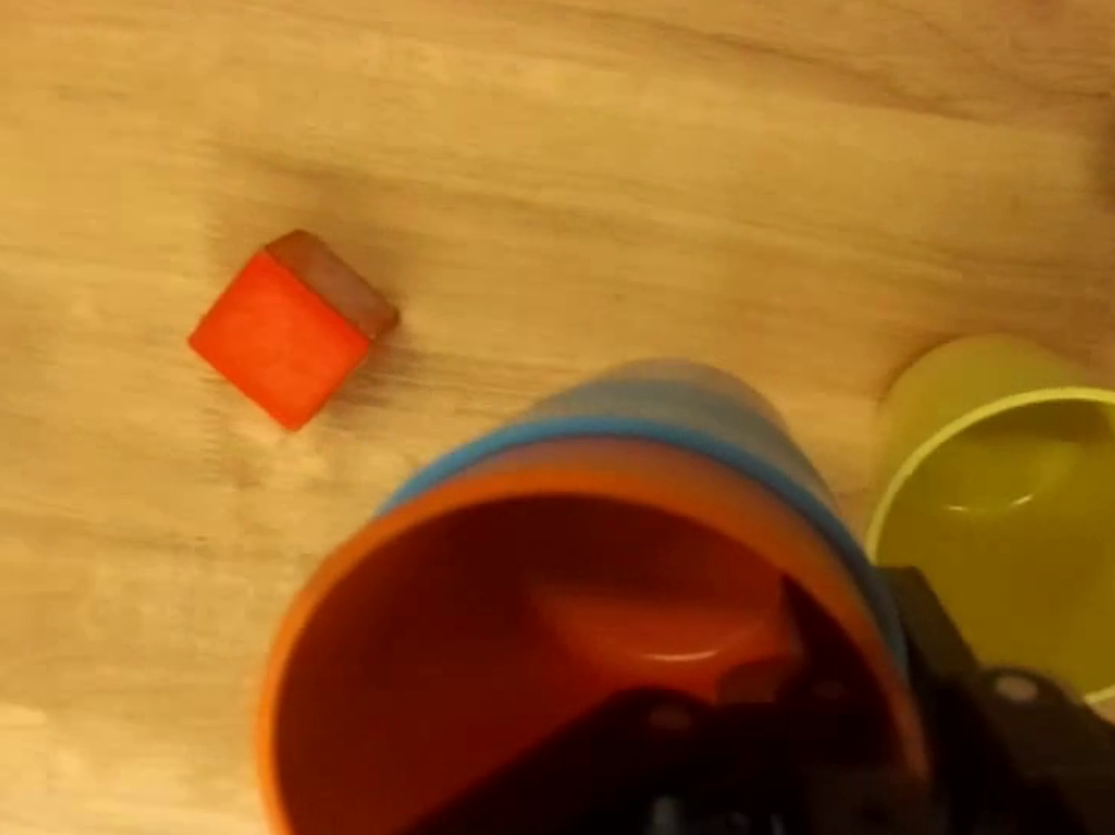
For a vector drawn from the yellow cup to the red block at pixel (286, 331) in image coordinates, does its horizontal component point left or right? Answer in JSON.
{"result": "left"}
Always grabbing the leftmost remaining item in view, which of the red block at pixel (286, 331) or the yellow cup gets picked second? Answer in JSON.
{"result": "the yellow cup"}
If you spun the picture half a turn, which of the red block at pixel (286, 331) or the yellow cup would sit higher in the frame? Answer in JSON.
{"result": "the yellow cup"}
